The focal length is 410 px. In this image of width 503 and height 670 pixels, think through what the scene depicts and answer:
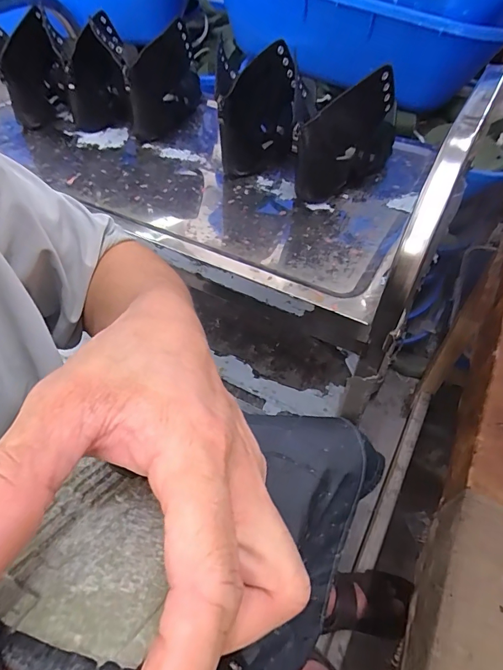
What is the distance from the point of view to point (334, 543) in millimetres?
535

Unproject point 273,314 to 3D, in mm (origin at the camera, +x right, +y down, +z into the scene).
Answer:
(26, -24, 496)

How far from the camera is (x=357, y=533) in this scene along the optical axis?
0.967m

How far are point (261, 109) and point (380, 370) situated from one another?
43.2cm

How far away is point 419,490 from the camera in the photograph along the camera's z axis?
1050 mm

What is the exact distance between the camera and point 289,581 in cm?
12.2

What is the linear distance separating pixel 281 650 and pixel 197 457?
0.487 metres

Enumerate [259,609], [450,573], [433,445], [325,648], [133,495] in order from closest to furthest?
1. [259,609]
2. [133,495]
3. [450,573]
4. [325,648]
5. [433,445]

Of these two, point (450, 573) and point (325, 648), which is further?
point (325, 648)

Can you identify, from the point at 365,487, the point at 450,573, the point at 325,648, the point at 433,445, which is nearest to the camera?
the point at 450,573

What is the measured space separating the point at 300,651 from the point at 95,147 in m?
0.805

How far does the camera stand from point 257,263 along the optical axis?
0.498m

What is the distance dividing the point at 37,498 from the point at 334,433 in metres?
0.450

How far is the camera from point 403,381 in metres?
1.212

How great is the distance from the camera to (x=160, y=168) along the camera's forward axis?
66.4cm

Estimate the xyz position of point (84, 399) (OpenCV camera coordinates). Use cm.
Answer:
(-5.3, 2.0, 13.1)

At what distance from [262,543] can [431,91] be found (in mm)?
968

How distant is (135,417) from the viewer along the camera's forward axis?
0.421ft

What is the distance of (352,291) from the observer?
45.7 centimetres

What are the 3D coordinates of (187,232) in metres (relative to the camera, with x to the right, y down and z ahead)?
(-0.084, -0.134, 0.541)

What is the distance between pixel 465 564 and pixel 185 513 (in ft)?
0.996

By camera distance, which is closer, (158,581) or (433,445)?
(158,581)
